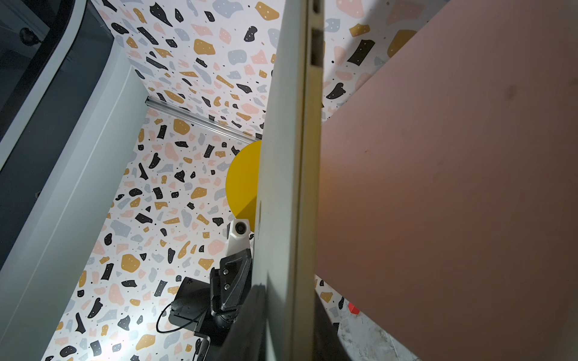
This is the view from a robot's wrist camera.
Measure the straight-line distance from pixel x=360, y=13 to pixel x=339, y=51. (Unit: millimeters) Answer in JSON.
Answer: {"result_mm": 70}
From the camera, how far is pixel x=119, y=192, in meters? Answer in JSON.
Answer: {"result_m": 0.74}
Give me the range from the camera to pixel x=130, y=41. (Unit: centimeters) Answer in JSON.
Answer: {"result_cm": 52}
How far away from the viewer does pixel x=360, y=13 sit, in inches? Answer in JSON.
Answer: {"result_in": 12}
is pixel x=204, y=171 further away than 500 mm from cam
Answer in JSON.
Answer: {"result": true}
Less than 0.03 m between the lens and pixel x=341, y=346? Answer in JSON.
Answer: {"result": false}
